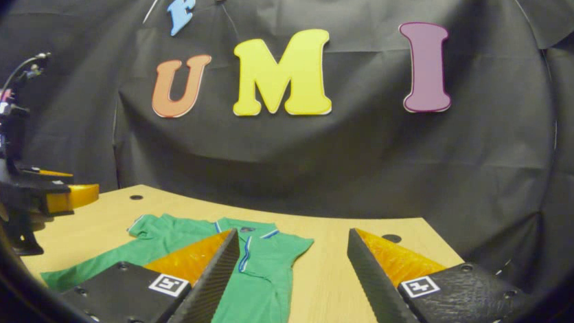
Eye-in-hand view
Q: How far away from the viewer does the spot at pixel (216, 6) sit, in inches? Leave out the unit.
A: 28.1
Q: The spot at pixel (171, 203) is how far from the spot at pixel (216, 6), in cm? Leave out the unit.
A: 95.8
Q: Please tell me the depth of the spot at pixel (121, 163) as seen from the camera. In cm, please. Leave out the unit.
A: 89.1
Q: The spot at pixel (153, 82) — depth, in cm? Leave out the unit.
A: 83.2
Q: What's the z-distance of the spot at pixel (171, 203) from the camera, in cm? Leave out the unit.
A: 70.1
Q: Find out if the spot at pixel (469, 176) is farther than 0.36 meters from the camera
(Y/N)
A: Y
